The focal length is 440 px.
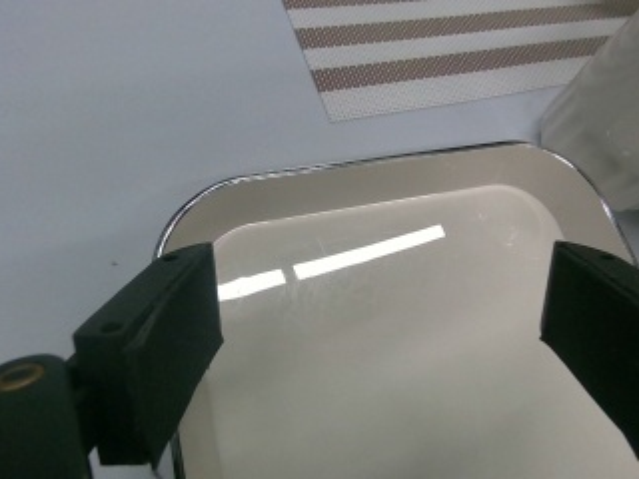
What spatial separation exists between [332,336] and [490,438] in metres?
0.060

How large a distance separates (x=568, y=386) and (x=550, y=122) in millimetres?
105

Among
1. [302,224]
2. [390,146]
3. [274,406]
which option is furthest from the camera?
[390,146]

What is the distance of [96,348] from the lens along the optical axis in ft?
0.204

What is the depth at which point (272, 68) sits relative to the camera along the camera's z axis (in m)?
0.177

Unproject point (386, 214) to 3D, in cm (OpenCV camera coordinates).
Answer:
(2.5, -0.9, 15.7)

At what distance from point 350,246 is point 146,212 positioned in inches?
2.73

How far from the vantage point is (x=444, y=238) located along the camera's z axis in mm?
159

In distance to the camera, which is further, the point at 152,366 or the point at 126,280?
the point at 126,280

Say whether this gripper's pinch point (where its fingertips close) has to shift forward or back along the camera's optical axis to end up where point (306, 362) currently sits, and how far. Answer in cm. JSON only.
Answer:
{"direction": "forward", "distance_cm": 2.3}

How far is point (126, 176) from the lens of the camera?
0.492 ft

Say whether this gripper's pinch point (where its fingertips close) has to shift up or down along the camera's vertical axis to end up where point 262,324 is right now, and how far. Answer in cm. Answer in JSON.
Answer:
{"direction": "down", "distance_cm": 1.9}

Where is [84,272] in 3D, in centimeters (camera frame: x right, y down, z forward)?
(-7.2, 1.0, 13.6)

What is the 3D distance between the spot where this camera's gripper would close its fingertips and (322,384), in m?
0.045

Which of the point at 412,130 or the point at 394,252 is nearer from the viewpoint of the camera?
the point at 394,252

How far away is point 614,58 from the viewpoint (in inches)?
5.61

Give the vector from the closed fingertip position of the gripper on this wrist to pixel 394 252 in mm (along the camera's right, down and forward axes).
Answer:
(12, -3, 41)

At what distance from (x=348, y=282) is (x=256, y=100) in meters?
0.080

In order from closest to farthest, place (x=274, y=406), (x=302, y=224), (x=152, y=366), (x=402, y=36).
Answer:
(x=152, y=366) → (x=274, y=406) → (x=302, y=224) → (x=402, y=36)

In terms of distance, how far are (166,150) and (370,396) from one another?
109 mm

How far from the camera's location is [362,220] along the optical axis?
15.5 cm

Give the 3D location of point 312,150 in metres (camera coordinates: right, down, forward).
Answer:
(-0.002, -0.034, 0.166)

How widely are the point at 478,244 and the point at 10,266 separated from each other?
15.5 centimetres

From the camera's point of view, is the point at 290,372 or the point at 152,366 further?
the point at 290,372

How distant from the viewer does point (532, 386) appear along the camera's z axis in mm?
144

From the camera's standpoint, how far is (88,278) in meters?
0.136

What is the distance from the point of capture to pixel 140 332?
6.6 cm
